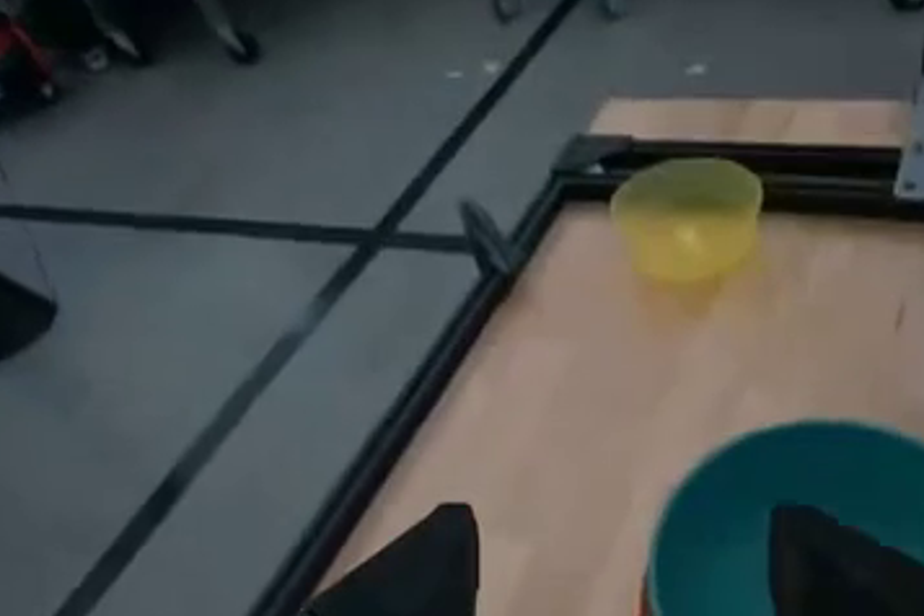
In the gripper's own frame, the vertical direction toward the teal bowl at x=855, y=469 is down.
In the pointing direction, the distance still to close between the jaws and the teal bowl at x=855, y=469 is 250 millimeters.
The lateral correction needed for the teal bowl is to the right.
